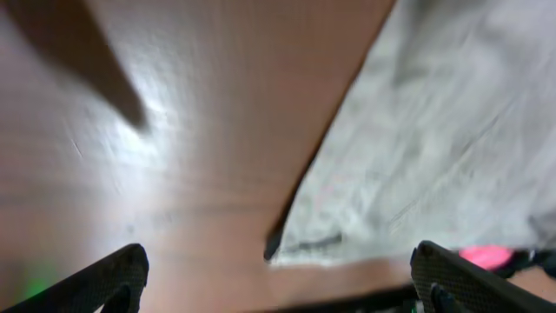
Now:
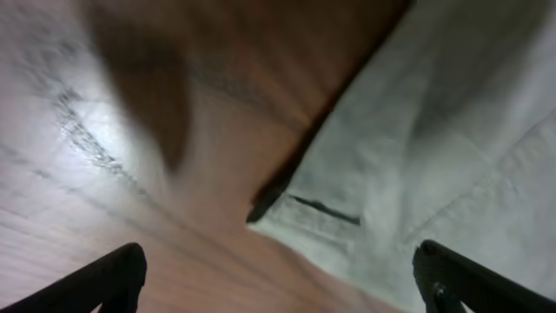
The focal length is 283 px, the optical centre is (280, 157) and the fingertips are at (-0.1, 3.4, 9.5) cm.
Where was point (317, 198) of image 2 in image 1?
[302, 241]
